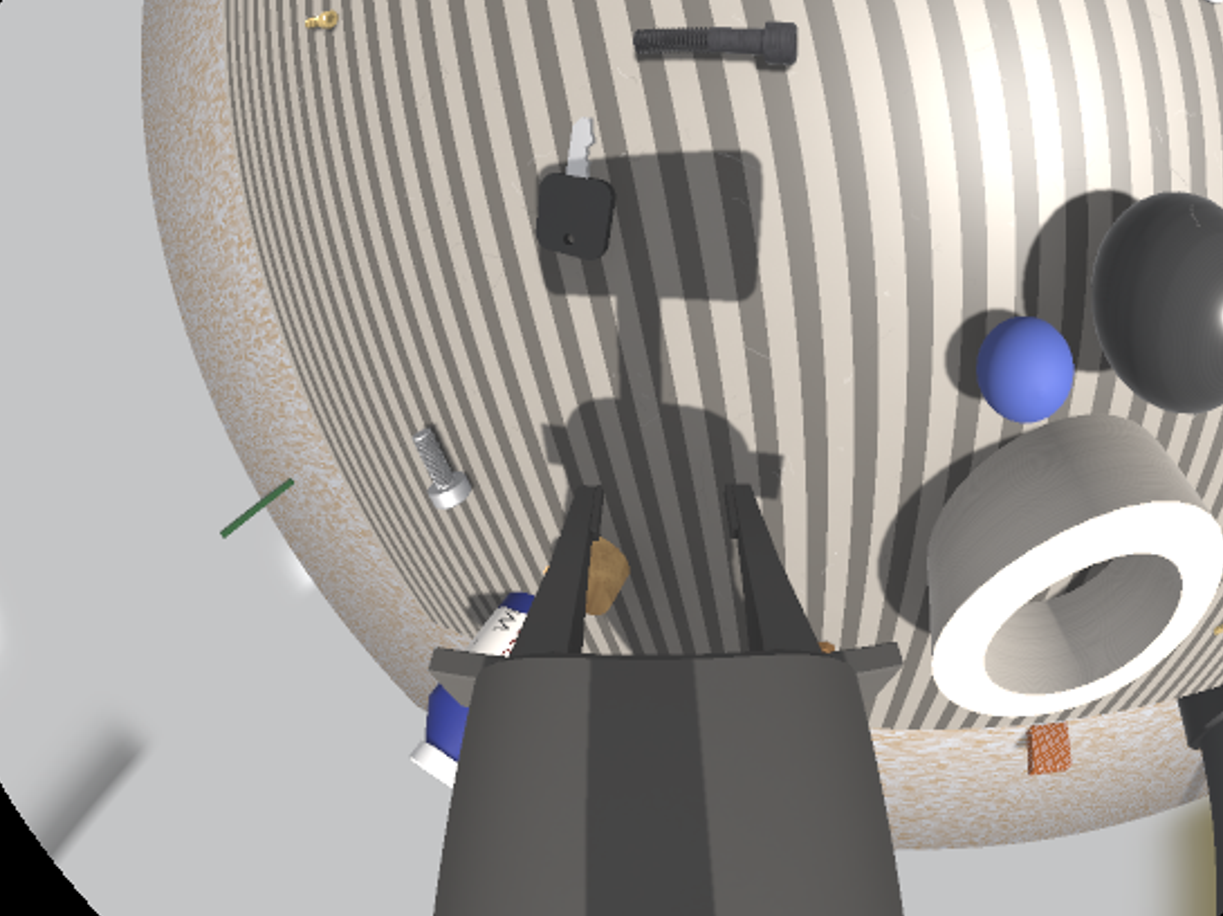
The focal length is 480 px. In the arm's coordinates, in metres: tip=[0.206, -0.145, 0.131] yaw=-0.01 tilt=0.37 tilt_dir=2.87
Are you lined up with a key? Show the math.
Key: at (575, 203)
Spot straight below the gripper: (711, 406)
Error right in the picture ≈ -0.047 m
Error up in the picture ≈ 0.070 m
Picture right, in the arm's axes = (cos(yaw), sin(yaw)) = (cos(-0.01), sin(-0.01)) = (1.000, -0.010)
Picture up, in the arm's axes = (-sin(yaw), cos(yaw)) = (0.010, 1.000)
Move = error right × picture right + error up × picture up = -0.047 × (1.000, -0.010) + 0.070 × (0.010, 1.000) = (-0.046, 0.070) m
Goal = tip + move = (0.206, -0.145) + (-0.046, 0.070) = (0.160, -0.075) m
Distance to move = √((-0.046)² + 0.070²) = 0.084 m
Lined up (within 0.02 m)? 0.084 ≥ 0.02, so no
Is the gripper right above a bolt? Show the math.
Bolt: at (723, 41)
Spot straight below the gripper: (711, 406)
Error right in the picture ≈ 0.005 m
Error up in the picture ≈ 0.117 m
Picture right, in the arm's axes = (cos(yaw), sin(yaw)) = (cos(-0.01), sin(-0.01)) = (1.000, -0.010)
Picture up, in the arm's axes = (-sin(yaw), cos(yaw)) = (0.010, 1.000)
Move = error right × picture right + error up × picture up = 0.005 × (1.000, -0.010) + 0.117 × (0.010, 1.000) = (0.006, 0.117) m
Goal = tip + move = (0.206, -0.145) + (0.006, 0.117) = (0.212, -0.028) m
Distance to move = √(0.006² + 0.117²) = 0.117 m
Lined up (within 0.02 m)? 0.117 ≥ 0.02, so no
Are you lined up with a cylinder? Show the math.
Cylinder: at (604, 575)
Spot straight below the gripper: (711, 406)
Error right in the picture ≈ -0.041 m
Error up in the picture ≈ -0.087 m
Picture right, in the arm's axes = (cos(yaw), sin(yaw)) = (cos(-0.01), sin(-0.01)) = (1.000, -0.010)
Picture up, in the arm's axes = (-sin(yaw), cos(yaw)) = (0.010, 1.000)
Move = error right × picture right + error up × picture up = -0.041 × (1.000, -0.010) + (-0.087) × (0.010, 1.000) = (-0.042, -0.087) m
Goal = tip + move = (0.206, -0.145) + (-0.042, -0.087) = (0.164, -0.232) m
Distance to move = √((-0.042)² + (-0.087)²) = 0.097 m
Lined up (within 0.02 m)? 0.097 ≥ 0.02, so no
